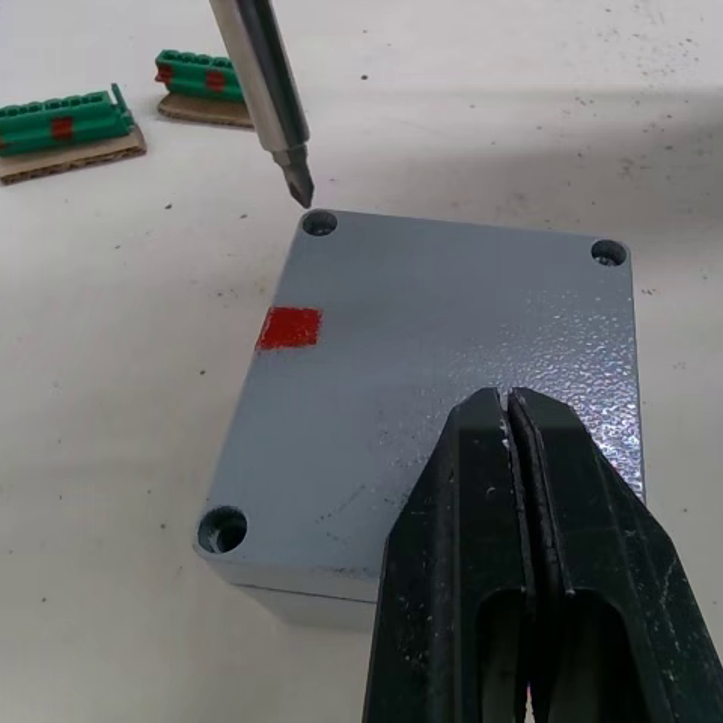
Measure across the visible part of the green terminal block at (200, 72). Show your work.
True span ≈ 1.5 cm
Opposite edges: (197, 97), (203, 55)
Apparent span = √((203 - 197)² + (97 - 55)²) = 42 px
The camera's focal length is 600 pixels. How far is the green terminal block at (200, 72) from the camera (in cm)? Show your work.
Depth = focal length · true span / apparent span = 600 · 1.5 / 42 = 21.4 cm
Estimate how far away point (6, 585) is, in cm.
13.4
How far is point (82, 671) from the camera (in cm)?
12.5
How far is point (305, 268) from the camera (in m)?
0.123
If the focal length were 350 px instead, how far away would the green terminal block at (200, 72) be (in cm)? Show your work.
Depth = focal length · true span / apparent span = 350 · 1.5 / 42 = 12.5 cm
